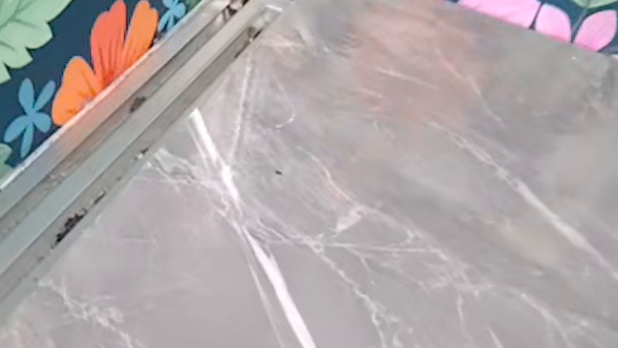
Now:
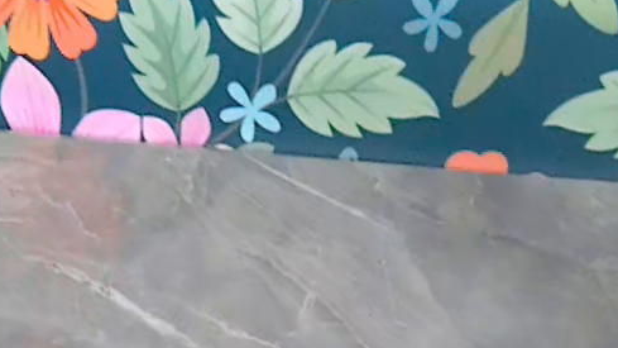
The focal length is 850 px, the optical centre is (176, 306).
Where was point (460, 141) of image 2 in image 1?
out of view
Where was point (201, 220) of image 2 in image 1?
[610, 134]
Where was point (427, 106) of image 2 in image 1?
out of view
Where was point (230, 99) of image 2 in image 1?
out of view
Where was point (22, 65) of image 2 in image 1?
out of view
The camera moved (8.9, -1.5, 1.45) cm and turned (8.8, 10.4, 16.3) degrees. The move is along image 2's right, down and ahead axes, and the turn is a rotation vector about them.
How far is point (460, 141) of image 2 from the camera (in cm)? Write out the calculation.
Match in image 1: out of view, so can't triangulate
Depth by eye: about 45.5 cm
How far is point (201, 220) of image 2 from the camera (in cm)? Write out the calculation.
Match in image 1: (610, 134)
Lens distortion: small, but non-square pixels can throw off triangulation
Depth by eye: about 39.0 cm
